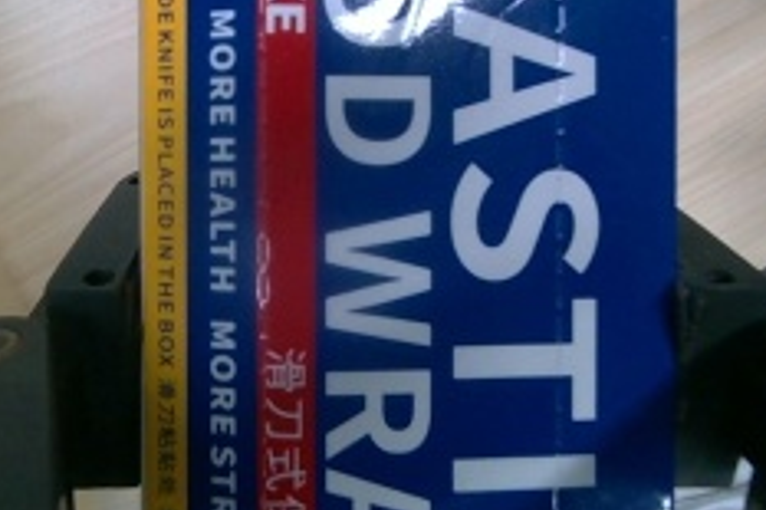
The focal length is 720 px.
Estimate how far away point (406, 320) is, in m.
0.073
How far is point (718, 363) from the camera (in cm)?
7.5
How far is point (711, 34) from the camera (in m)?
0.379
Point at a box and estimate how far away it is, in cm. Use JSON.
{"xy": [412, 169], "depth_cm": 7.3}
